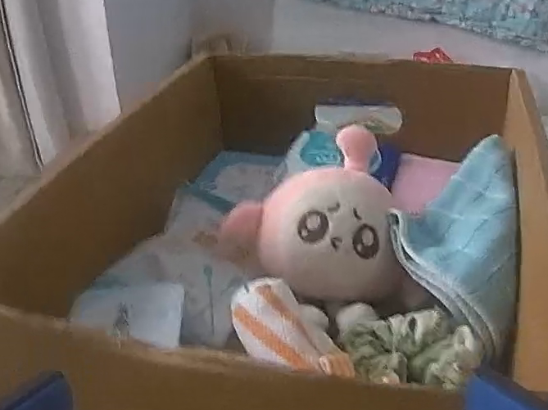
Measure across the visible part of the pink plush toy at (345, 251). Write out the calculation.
Actual size ~ 9.4 cm
Edge pixels: (290, 177), (380, 299)
Apparent size = sqrt((380 - 290)**2 + (299 - 177)**2) = 152 px
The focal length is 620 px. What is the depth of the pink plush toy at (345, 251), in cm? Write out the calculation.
Depth = focal length * actual size / apparent size = 620 * 9.4 / 152 = 38.3 cm
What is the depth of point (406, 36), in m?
1.88
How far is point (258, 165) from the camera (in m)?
0.55
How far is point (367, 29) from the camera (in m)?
1.91
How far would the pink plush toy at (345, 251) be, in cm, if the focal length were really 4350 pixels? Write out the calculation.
Depth = focal length * actual size / apparent size = 4350 * 9.4 / 152 = 269.0 cm
